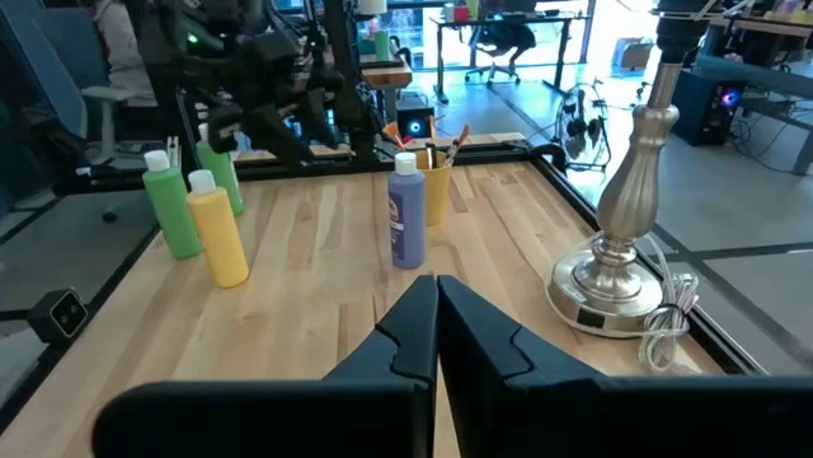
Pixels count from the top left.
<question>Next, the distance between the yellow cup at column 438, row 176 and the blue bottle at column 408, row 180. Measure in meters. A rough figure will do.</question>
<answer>Close to 0.13 m.</answer>
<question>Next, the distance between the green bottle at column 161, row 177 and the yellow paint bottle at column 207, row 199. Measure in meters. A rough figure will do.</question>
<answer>Close to 0.12 m.</answer>
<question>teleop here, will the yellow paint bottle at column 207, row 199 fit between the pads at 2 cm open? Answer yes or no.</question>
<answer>No.</answer>
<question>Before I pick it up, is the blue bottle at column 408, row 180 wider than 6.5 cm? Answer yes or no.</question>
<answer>No.</answer>
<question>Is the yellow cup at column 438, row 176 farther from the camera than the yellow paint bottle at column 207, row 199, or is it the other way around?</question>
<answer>Farther: the yellow cup</answer>
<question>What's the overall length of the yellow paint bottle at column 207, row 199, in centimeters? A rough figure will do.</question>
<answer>close to 16 cm</answer>
